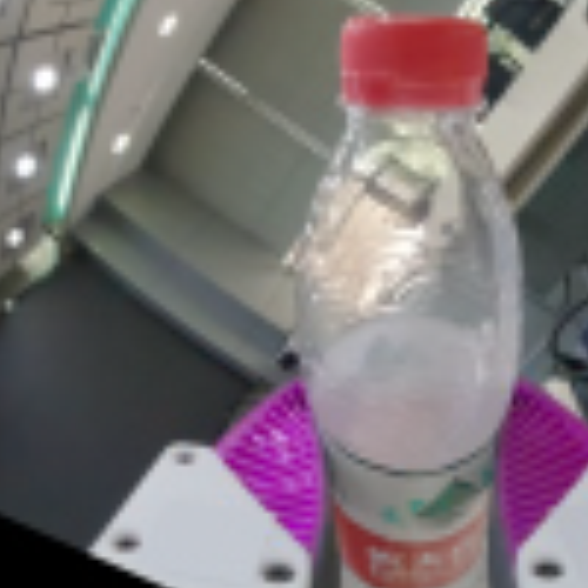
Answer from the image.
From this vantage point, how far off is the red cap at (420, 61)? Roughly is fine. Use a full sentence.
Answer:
The range from the camera to the red cap at (420, 61) is 8 centimeters.
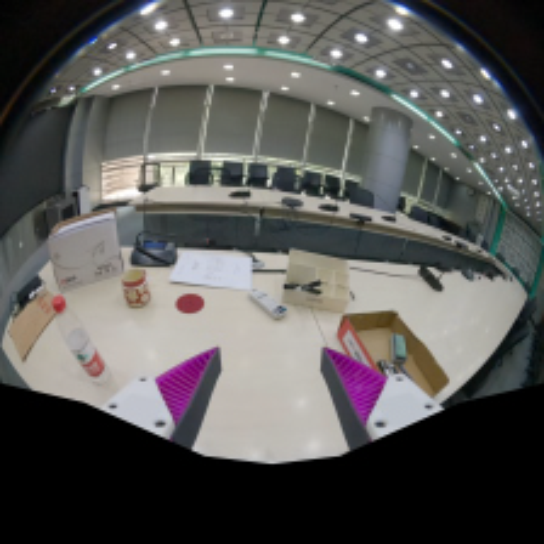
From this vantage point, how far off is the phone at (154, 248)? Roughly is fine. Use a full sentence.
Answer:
The range from the camera to the phone at (154, 248) is 77 centimeters.
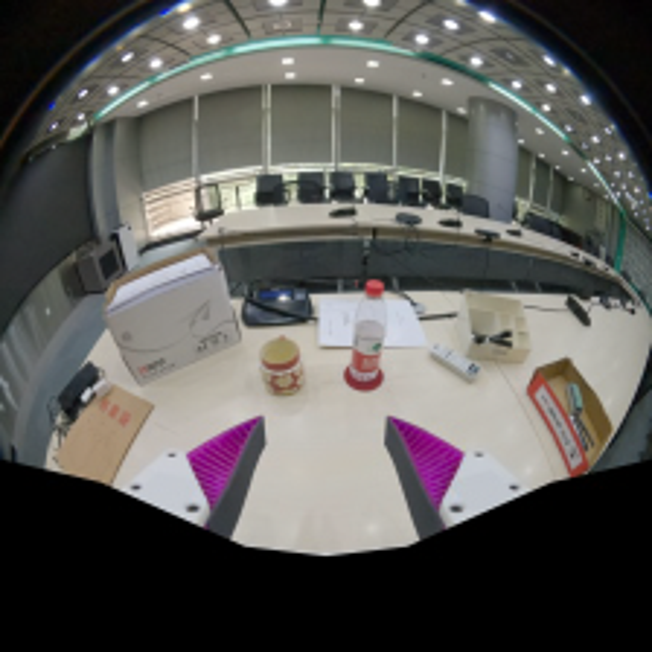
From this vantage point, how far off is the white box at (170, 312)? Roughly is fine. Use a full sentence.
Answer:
The range from the camera to the white box at (170, 312) is 49 centimeters.
